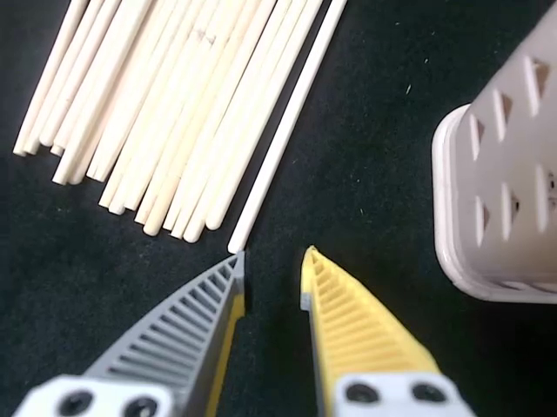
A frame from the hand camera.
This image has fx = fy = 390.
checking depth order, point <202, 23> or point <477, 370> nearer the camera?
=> It looks like point <477, 370> is nearer.
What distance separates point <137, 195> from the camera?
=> It's 154 mm away.
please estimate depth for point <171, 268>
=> About 149 mm from the camera.
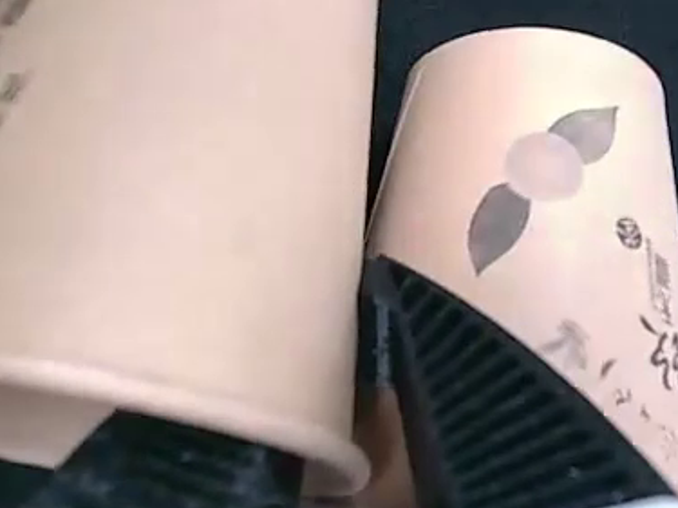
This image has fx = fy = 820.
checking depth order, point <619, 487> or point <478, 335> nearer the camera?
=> It looks like point <619, 487> is nearer.
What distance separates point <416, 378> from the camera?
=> It's 108 mm away.
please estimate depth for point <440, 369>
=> About 108 mm from the camera.
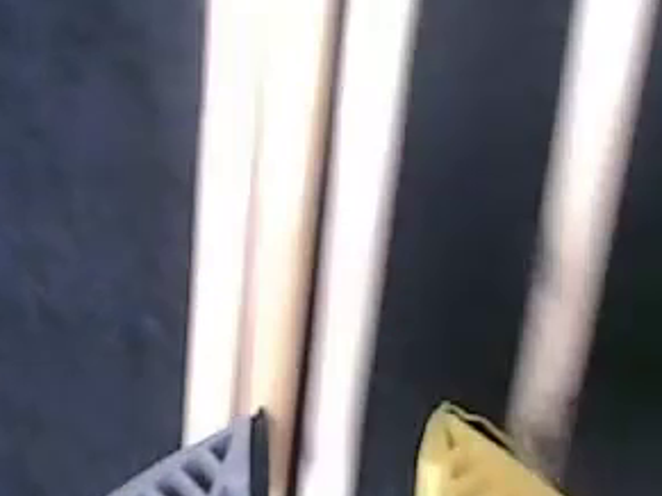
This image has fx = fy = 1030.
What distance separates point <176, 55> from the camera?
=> It's 117 mm away.
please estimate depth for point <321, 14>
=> About 115 mm from the camera.
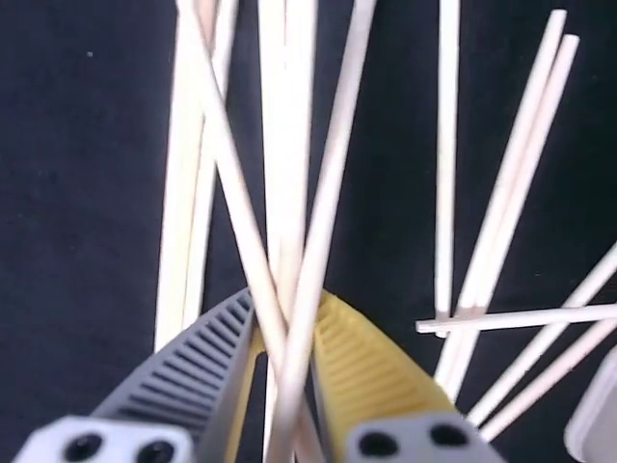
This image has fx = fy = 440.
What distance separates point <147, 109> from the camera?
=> It's 153 mm away.
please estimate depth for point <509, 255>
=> About 170 mm from the camera.
